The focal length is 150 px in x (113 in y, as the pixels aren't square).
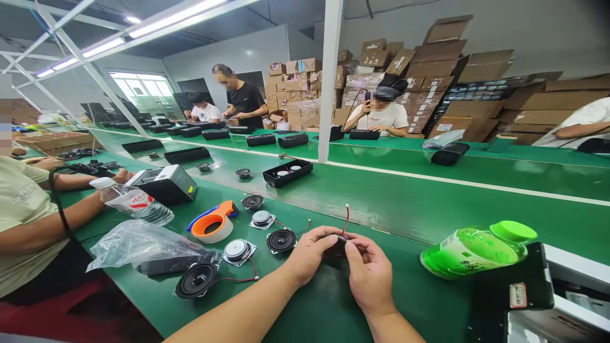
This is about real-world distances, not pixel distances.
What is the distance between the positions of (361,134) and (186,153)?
1.266m

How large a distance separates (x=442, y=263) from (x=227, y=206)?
52.5cm

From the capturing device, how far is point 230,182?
690mm

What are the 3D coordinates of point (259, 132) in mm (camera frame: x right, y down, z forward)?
(-430, -589, 1586)

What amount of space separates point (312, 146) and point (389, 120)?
746mm

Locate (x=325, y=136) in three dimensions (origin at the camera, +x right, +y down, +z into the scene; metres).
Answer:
(0.129, -0.246, 0.728)

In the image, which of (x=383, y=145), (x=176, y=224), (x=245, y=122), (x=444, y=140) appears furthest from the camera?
(x=245, y=122)

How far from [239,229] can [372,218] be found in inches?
15.74

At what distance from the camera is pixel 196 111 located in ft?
7.810

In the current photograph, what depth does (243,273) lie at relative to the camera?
326mm

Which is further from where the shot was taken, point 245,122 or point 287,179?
point 245,122

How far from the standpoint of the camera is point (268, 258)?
1.152 feet

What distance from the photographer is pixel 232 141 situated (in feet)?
5.126

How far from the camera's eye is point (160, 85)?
19.250 feet

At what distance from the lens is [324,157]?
796 millimetres

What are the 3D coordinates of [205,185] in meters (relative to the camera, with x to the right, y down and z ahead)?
(-0.415, 0.065, 0.654)

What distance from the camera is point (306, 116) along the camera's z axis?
3.376 m

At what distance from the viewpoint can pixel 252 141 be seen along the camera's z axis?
1143 millimetres

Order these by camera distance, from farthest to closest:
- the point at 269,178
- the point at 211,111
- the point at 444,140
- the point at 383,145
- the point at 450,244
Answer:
the point at 211,111, the point at 383,145, the point at 444,140, the point at 269,178, the point at 450,244

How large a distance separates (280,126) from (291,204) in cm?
380.7

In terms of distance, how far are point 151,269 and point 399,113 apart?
1.743m

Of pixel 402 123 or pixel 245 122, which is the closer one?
pixel 402 123
